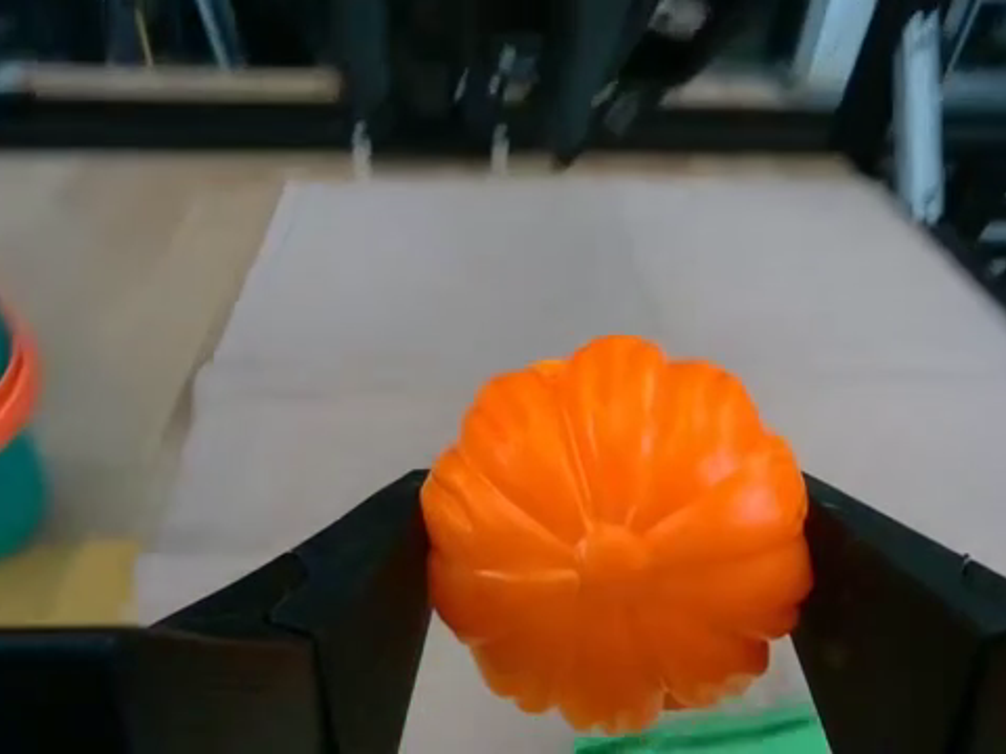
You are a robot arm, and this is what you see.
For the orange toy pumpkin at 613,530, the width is 48 mm.
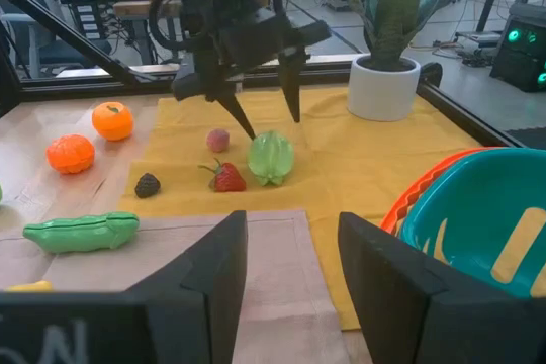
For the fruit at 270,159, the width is 55 mm.
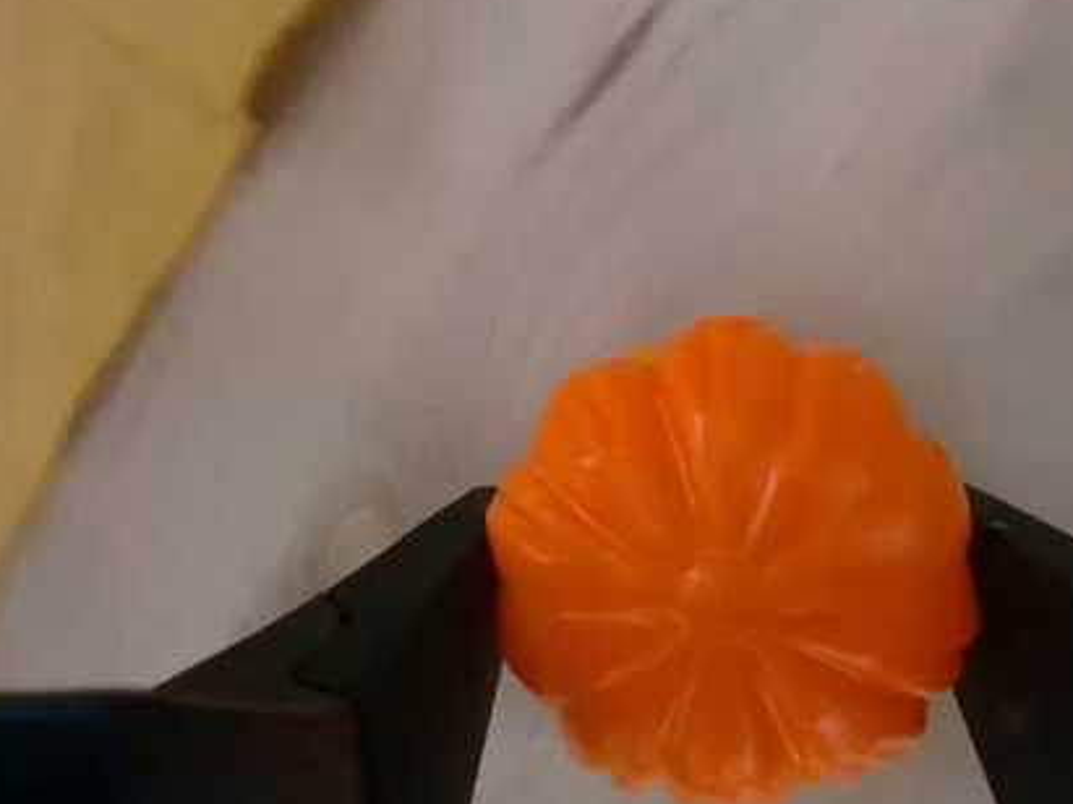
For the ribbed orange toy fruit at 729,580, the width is 48 mm.
